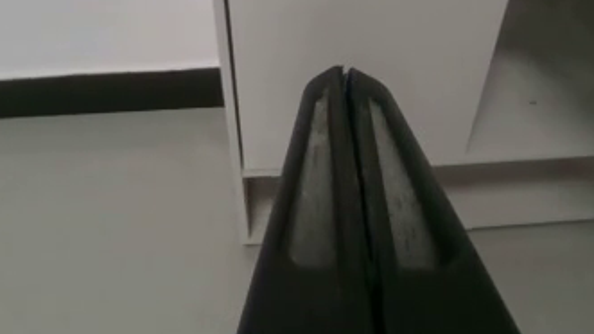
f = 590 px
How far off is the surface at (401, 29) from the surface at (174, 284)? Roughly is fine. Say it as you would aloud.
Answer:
forty centimetres
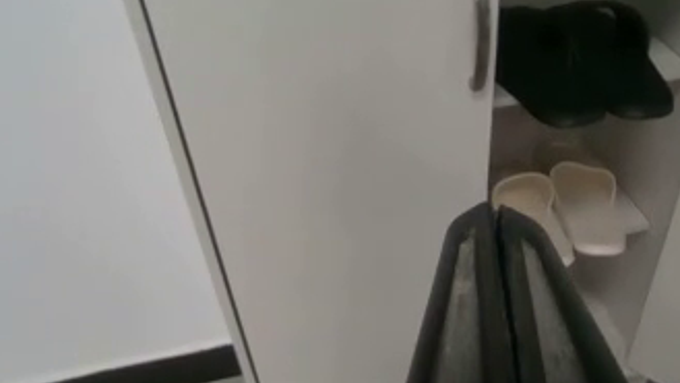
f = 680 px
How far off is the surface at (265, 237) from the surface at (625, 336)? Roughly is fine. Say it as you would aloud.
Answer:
fifty-four centimetres
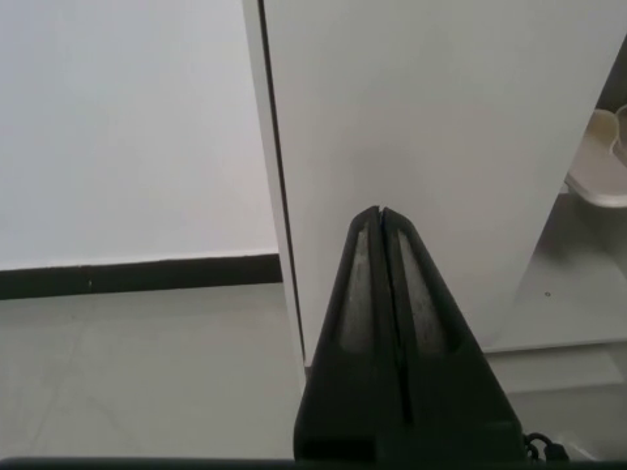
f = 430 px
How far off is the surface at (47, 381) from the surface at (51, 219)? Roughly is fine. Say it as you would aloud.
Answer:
twenty-five centimetres
